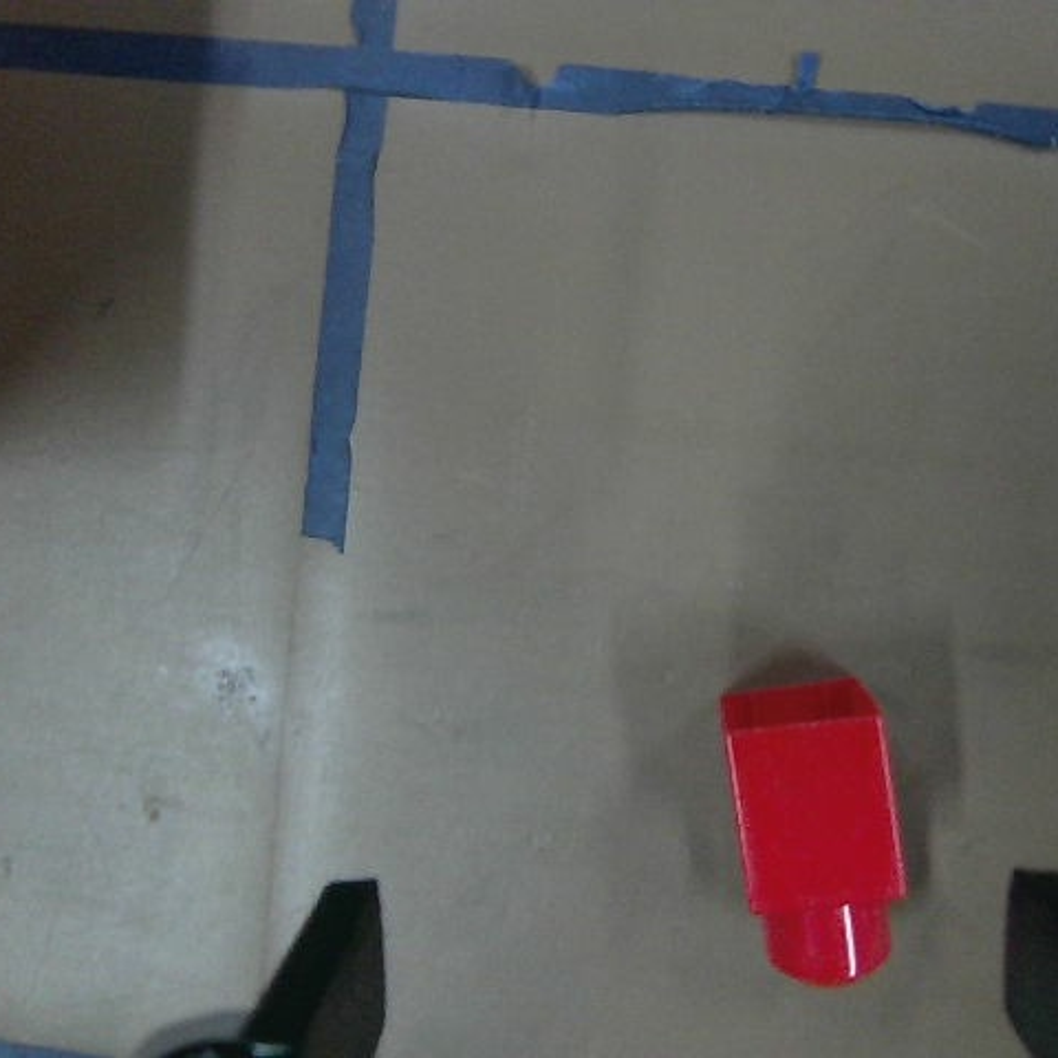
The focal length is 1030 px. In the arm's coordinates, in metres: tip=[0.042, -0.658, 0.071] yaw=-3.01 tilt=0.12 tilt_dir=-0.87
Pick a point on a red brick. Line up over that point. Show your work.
Red brick: pixel (812, 827)
Going straight down, the gripper lands at: (687, 781)
Gap right in the picture ≈ 0.024 m
Gap up in the picture ≈ -0.001 m
Picture right, in the arm's axes = (cos(yaw), sin(yaw)) = (cos(-3.01), sin(-3.01)) = (-0.991, -0.131)
Picture up, in the arm's axes = (-sin(yaw), cos(yaw)) = (0.131, -0.991)
Move = gap right * picture right + gap up * picture up = 0.024 * (-0.991, -0.131) + (-0.001) * (0.131, -0.991) = (-0.024, -0.002) m
New position = tip + move = (0.042, -0.658) + (-0.024, -0.002) = (0.018, -0.660) m
Distance to move = sqrt((-0.024)^2 + (-0.002)^2) = 0.024 m
Already lined up (within 0.02 m)? 0.024 >= 0.02, so no
